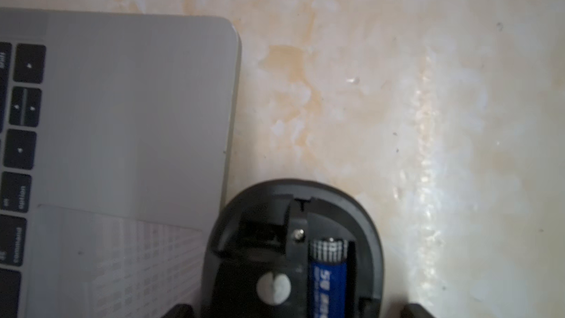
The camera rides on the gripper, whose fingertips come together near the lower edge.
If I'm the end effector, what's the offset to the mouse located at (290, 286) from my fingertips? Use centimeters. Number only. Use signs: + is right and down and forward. [-0.1, -3.0, -1.2]
